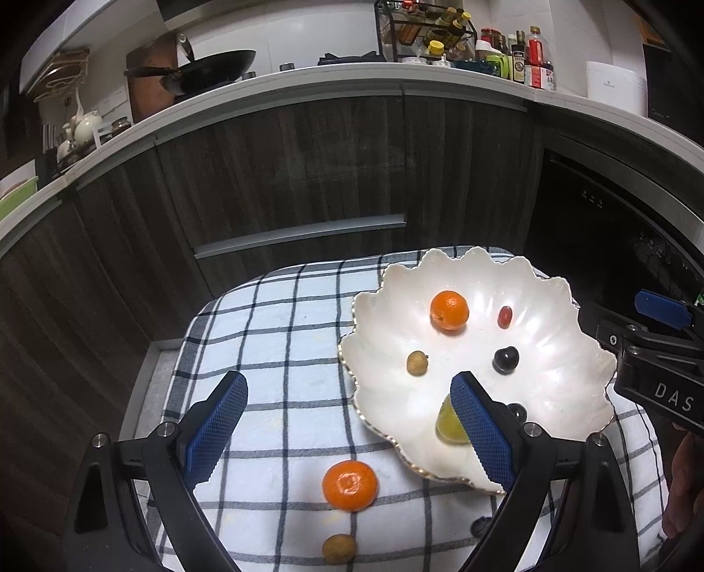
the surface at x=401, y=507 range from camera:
17.4 cm
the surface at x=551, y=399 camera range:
21.1 cm
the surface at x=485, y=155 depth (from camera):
56.7 cm
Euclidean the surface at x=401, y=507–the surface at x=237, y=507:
14.6 cm
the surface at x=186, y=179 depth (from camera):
52.6 cm
